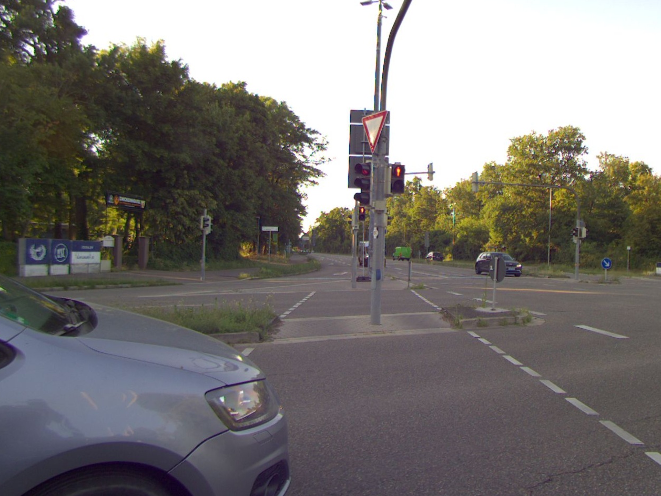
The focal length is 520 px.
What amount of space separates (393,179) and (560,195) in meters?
63.1

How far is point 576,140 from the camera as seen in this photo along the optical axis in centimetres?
6957

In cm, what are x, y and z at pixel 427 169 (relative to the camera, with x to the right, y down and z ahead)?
(522, -401, 2712)

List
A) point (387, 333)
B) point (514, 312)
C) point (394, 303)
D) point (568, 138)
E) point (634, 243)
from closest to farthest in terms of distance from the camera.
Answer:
1. point (387, 333)
2. point (514, 312)
3. point (394, 303)
4. point (634, 243)
5. point (568, 138)

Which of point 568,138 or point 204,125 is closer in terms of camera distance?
point 204,125

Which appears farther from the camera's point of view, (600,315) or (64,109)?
(64,109)

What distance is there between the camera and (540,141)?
69.7 m

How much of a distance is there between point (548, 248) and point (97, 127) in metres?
56.1

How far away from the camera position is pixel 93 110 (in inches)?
1212

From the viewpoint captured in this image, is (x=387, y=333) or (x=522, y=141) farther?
(x=522, y=141)

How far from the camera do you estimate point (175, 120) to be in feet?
112

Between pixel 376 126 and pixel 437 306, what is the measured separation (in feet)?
15.2

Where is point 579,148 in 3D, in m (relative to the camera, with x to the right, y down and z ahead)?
(34.85, -13.33, 69.40)

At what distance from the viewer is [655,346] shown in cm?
772

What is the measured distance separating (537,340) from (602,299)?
8.81 meters

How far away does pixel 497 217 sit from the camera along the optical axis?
7234cm

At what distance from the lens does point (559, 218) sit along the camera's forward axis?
65.2 m

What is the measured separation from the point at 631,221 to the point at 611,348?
2577 inches

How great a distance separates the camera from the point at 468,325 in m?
9.81

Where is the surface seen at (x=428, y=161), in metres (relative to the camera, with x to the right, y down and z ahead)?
(5.27, -4.43, 27.08)

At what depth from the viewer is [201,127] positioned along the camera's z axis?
120 ft

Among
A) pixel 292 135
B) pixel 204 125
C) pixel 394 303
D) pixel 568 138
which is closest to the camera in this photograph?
pixel 394 303

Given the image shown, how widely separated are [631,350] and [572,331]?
71.4 inches
